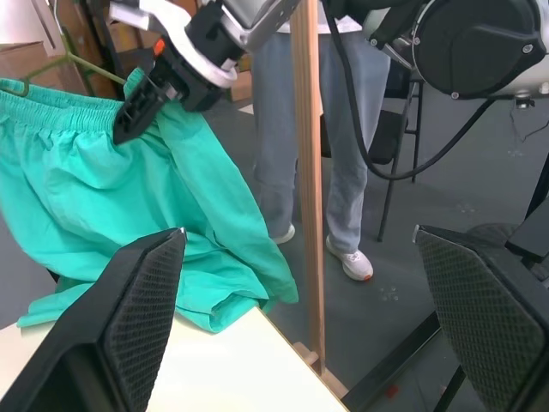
If you measured straight from the spot at pixel (516,330) to the wooden rack @ (308,172) with a ruler, what would you get? Answer: The wooden rack @ (308,172) lies at a distance from the spot at pixel (516,330) of about 64.3 centimetres.
If you measured straight from the spot at pixel (45,133) to the spot at pixel (258,348) with a ruler, what would you get? Answer: The spot at pixel (258,348) lies at a distance from the spot at pixel (45,133) of about 28.0 centimetres.
If you measured straight from the spot at pixel (183,112) to the spot at pixel (509,343) with a ruler, what would you get? Answer: The spot at pixel (509,343) lies at a distance from the spot at pixel (183,112) of about 28.0 centimetres.
If you measured straight from the spot at pixel (387,35) to the spot at pixel (187,199) with a ruler, what would you get? Answer: The spot at pixel (187,199) lies at a distance from the spot at pixel (387,35) of about 23.0 centimetres.
